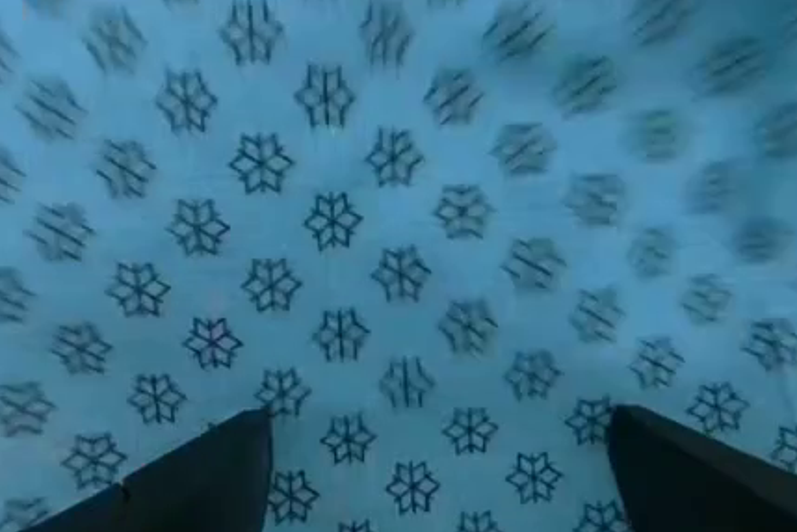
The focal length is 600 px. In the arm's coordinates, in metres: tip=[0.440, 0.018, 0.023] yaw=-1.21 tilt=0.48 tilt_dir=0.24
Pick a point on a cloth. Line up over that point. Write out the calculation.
Cloth: pixel (439, 220)
Where the gripper would land: (439, 429)
Gap right in the image ≈ -0.001 m
Gap up in the image ≈ 0.038 m
Image right, in the arm's axes = (cos(yaw), sin(yaw)) = (cos(-1.21), sin(-1.21)) = (0.353, -0.936)
Image up, in the arm's axes = (-sin(yaw), cos(yaw)) = (0.936, 0.353)
Move = gap right · image right + gap up · image up = -0.001 · (0.353, -0.936) + 0.038 · (0.936, 0.353) = (0.035, 0.014) m
Goal = tip + move = (0.440, 0.018) + (0.035, 0.014) = (0.475, 0.032) m
Distance to move = √(0.035² + 0.014²) = 0.038 m
Lined up before the move (within 0.02 m)? 0.038 ≥ 0.02, so no
